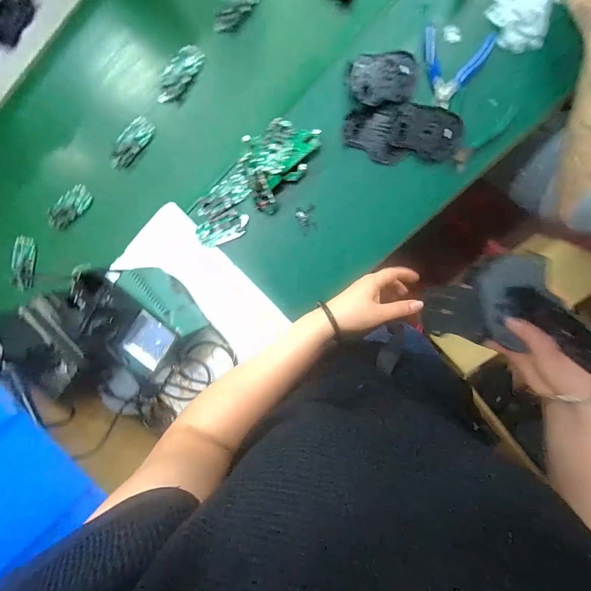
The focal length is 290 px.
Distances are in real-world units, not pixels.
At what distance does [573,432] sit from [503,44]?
1.846ft

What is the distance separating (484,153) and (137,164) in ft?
1.98

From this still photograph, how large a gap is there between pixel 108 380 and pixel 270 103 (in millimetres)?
603

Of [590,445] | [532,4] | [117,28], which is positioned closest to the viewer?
[590,445]

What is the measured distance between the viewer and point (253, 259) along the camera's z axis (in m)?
0.53

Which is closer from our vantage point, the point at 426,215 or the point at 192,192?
the point at 426,215

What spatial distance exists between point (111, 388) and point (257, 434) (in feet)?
1.29

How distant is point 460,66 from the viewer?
46.5 centimetres

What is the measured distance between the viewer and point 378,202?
501mm

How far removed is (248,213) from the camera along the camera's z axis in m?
0.52

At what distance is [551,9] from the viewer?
1.433 ft

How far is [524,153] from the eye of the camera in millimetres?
597

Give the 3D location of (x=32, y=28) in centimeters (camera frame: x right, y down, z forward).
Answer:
(-48.7, -49.3, 53.8)

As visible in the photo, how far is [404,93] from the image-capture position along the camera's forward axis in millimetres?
464

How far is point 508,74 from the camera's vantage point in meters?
0.46

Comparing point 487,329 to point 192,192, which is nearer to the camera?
point 487,329

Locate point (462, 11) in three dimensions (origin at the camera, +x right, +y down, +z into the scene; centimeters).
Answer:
(25.8, -43.8, 44.9)

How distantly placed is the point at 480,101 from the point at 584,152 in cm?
16.6

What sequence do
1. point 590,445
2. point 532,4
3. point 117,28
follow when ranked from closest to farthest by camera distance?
point 590,445 < point 532,4 < point 117,28

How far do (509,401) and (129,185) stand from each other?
3.196ft

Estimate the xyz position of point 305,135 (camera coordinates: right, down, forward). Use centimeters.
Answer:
(1.7, -26.6, 48.5)

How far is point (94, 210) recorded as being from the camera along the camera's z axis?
55.7 cm
